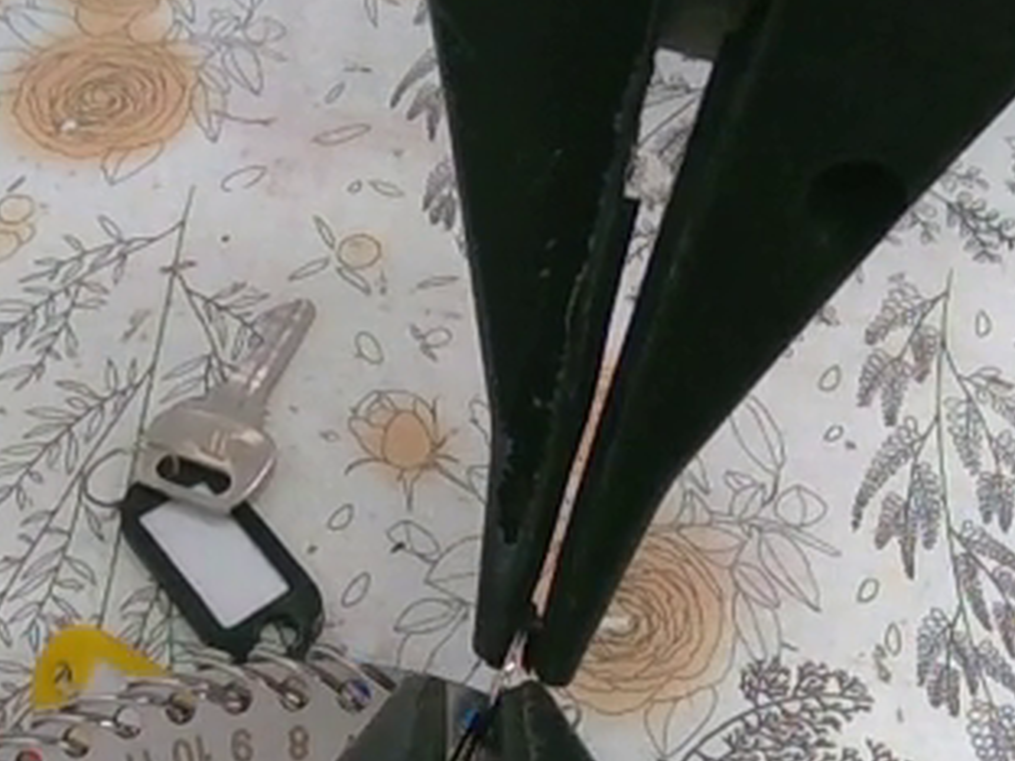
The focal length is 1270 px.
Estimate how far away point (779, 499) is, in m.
0.240
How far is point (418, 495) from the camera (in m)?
0.239
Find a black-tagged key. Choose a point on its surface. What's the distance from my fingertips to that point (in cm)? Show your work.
Where the fingertips would meet: pixel (466, 702), depth ~ 14.9 cm
Black-tagged key: pixel (226, 574), depth ~ 23.0 cm
Forward = object depth - fingertip depth = 23.0 - 14.9 = 8.1 cm
Right of the fingertips ~ -4.6 cm
Down from the fingertips ~ -1.3 cm
Distance = sqrt(forward**2 + right**2 + down**2) = sqrt(8.1**2 + (-4.6)**2 + (-1.3)**2) = 9.4 cm
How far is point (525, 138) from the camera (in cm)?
10.3
